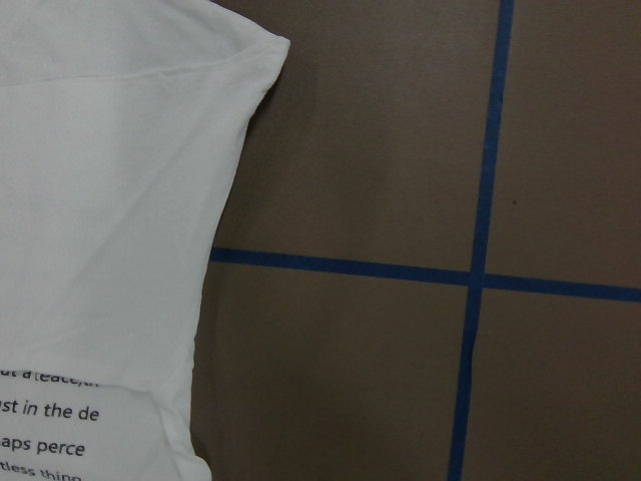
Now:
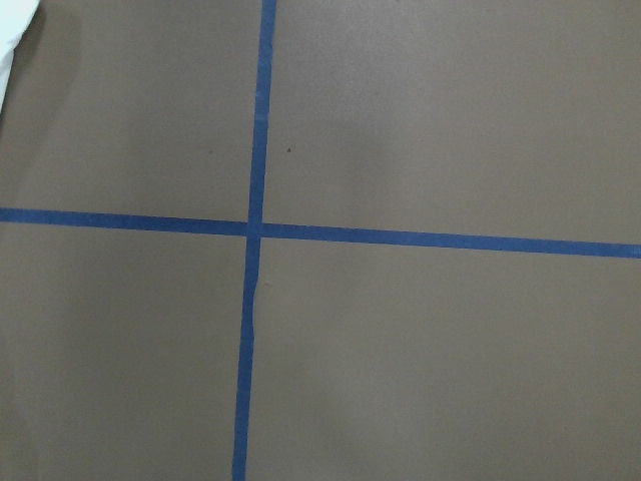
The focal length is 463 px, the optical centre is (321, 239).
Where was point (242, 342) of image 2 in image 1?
[460, 392]
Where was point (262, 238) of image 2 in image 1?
[483, 289]
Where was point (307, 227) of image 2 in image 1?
[529, 280]
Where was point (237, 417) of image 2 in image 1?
[451, 467]
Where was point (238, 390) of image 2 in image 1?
[454, 440]
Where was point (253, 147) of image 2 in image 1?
[479, 198]
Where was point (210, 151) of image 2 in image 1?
[437, 201]
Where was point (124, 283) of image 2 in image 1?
[347, 327]
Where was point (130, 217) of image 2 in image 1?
[356, 263]
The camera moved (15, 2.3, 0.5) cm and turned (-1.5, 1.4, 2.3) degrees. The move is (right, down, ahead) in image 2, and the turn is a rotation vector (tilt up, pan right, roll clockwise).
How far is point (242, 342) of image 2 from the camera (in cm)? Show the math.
Same point in image 1: (460, 392)
Lens distortion: small
Corrected for the turn = (460, 392) rotated by (1.5, -1.4, -2.3) degrees = (452, 372)
Disparity in x = 452 − 242 = 210 px
Pixels from centre = 452 − 321 = 131 px
Depth = (focal length × move right − pixels from centre × move ahead) ÷ disparity = (463 × 15 − 131 × 0.5) ÷ 210 = (6945 − 65.5) ÷ 210 = 6879.5 ÷ 210 = 32.8 cm
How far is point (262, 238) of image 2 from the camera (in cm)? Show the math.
Same point in image 1: (483, 289)
Lens distortion: small
Corrected for the turn = (483, 289) rotated by (1.5, -1.4, -2.3) degrees = (472, 270)
Disparity in x = 472 − 262 = 210 px
Pixels from centre = 472 − 321 = 151 px
Depth = (focal length × move right − pixels from centre × move ahead) ÷ disparity = (463 × 15 − 151 × 0.5) ÷ 210 = (6945 − 75.5) ÷ 210 = 6869.5 ÷ 210 = 32.7 cm
